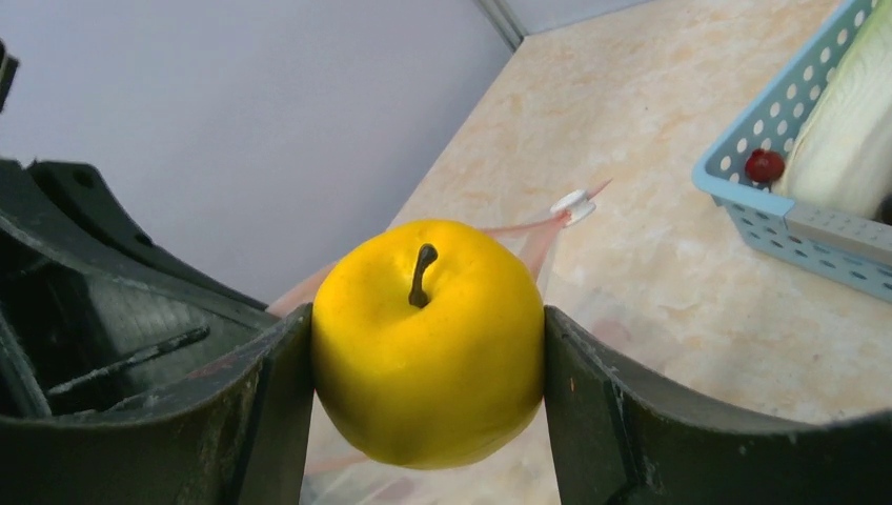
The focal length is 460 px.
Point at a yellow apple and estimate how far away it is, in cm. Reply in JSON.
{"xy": [428, 346], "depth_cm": 11.3}
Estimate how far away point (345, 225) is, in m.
0.727
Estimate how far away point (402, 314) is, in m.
0.124
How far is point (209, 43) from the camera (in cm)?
58.2
